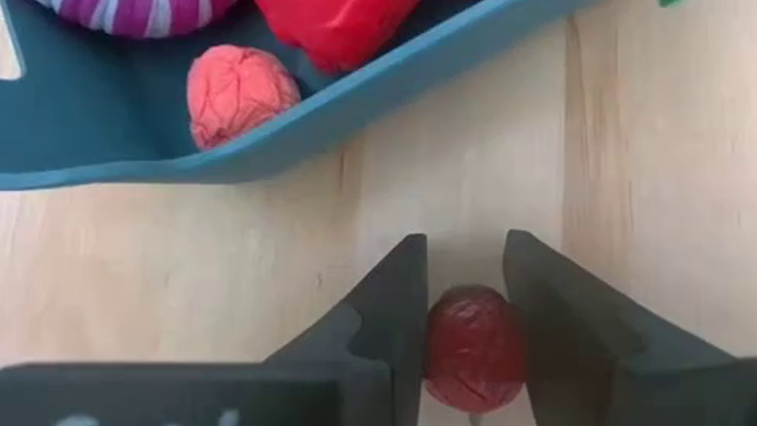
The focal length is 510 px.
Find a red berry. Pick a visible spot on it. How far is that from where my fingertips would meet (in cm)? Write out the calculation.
Where the fingertips would meet: at (473, 250), depth ≈ 10.9 cm
Red berry: at (475, 374), depth ≈ 8.5 cm
Ahead = object depth - fingertip depth = 8.5 - 10.9 = -2.4 cm
Right of the fingertips ≈ -0.2 cm
Down from the fingertips ≈ 1.7 cm
Total distance = √(ahead² + right² + down²) = √((-2.4)² + (-0.2)² + 1.7²) = 2.9 cm
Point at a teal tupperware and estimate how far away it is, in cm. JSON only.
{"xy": [78, 125], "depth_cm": 8.9}
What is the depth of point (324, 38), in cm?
8.8
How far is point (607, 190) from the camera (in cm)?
10.4
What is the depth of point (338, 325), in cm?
6.6
